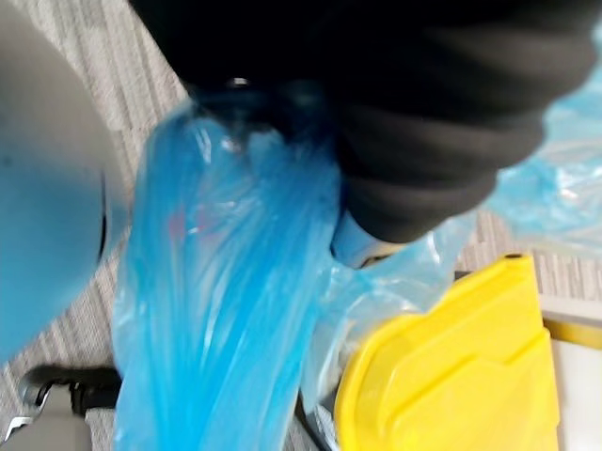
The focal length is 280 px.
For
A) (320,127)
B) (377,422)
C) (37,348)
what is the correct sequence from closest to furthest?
(320,127) < (377,422) < (37,348)

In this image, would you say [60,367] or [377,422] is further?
[60,367]

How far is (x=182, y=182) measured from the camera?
102mm

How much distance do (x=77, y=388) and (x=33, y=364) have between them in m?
0.087

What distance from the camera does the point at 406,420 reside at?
0.241 metres

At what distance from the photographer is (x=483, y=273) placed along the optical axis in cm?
35.5

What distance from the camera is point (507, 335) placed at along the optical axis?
312 millimetres

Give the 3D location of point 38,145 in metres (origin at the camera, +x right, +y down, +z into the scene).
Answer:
(-0.138, -0.044, 0.142)

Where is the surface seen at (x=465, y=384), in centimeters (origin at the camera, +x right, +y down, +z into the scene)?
(14.6, 14.5, 27.1)

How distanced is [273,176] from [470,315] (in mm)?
288

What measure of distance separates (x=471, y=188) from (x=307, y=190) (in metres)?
0.044

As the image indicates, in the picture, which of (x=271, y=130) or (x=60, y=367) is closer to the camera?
(x=271, y=130)

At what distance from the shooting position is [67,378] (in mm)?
517

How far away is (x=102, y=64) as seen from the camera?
52.9 centimetres

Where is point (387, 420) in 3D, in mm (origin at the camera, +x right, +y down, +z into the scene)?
(65, 162, 245)

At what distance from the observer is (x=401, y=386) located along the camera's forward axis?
0.247 m

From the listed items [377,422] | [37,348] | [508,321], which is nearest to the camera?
[377,422]

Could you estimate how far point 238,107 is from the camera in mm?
86

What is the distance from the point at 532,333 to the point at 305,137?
0.392m

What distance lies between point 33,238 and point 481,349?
36.4cm

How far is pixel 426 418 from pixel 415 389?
24 millimetres

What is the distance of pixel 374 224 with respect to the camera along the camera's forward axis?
75 mm

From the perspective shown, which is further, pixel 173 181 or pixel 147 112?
pixel 147 112
